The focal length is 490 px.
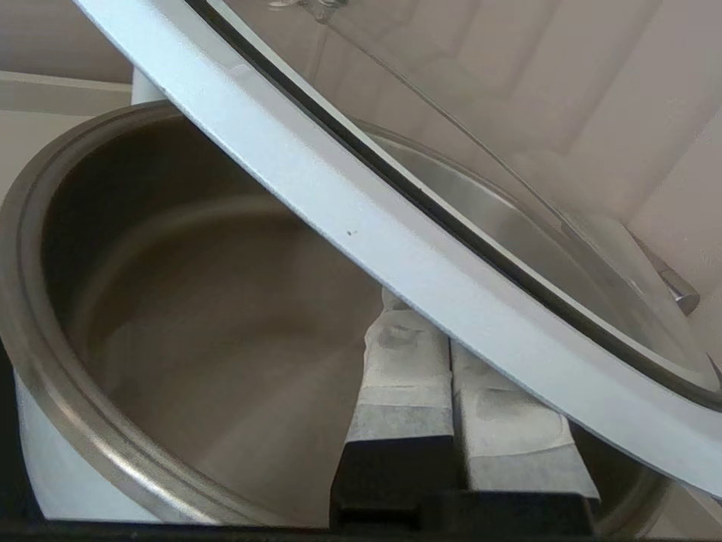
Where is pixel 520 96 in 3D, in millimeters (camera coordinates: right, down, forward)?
(146, -159, 431)

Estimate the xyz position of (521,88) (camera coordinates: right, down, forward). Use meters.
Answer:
(0.146, -0.166, 0.429)

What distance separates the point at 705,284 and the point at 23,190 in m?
0.397

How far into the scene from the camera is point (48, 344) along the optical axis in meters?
0.142

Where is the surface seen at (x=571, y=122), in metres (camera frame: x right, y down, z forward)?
(0.179, -0.126, 0.396)

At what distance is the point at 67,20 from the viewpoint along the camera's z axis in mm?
467

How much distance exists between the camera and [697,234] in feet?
1.079

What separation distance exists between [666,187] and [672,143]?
3.2 centimetres

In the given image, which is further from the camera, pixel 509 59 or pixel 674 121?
pixel 509 59

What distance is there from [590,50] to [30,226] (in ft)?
1.309

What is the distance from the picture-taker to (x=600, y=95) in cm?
37.6

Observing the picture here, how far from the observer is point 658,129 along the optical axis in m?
0.345

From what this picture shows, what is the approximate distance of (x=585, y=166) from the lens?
0.389 meters

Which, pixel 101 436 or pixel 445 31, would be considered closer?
pixel 101 436

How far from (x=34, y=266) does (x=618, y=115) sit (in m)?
0.388

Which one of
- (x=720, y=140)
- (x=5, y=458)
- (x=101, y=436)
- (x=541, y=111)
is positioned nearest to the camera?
(x=101, y=436)

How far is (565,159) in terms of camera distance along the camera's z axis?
1.320ft

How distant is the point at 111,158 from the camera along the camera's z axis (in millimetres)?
240

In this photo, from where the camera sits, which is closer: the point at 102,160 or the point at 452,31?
the point at 102,160

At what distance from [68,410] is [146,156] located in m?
0.172

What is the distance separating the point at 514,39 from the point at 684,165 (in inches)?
7.56

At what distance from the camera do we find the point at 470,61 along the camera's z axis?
46.8cm

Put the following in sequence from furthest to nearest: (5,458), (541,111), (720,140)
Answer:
(541,111) > (720,140) > (5,458)
